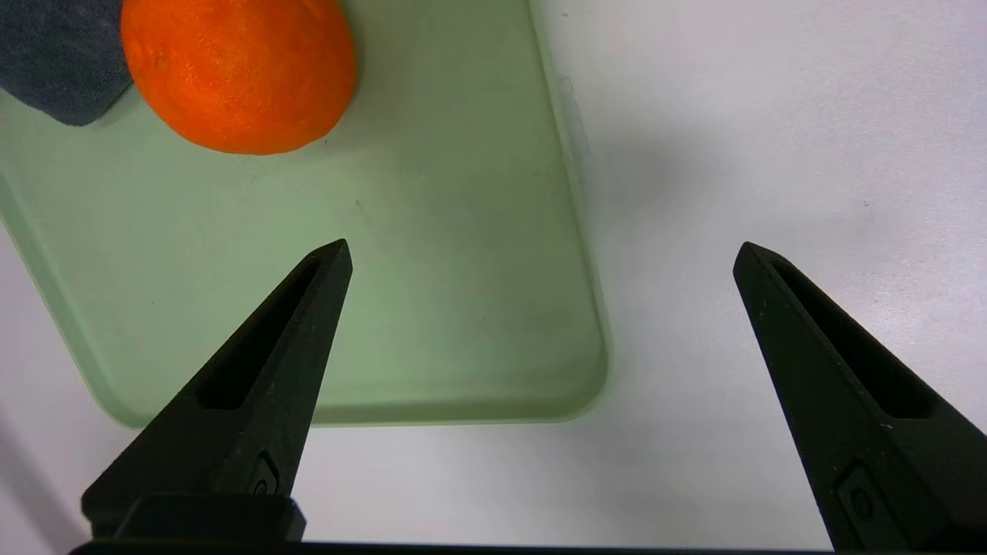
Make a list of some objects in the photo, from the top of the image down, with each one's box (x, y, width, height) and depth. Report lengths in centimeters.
orange fruit: [120, 0, 236, 154], 16.2 cm
green tray: [0, 0, 607, 426], 22.0 cm
dark gray cloth: [0, 0, 131, 126], 22.2 cm

